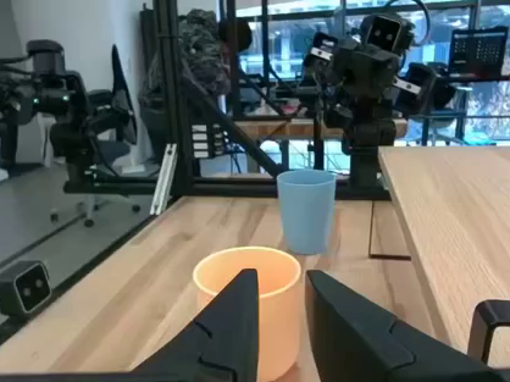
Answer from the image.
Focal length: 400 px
| the orange mug @ (280, 320)/the blue cup @ (304, 208) closer to jaws | The orange mug. |
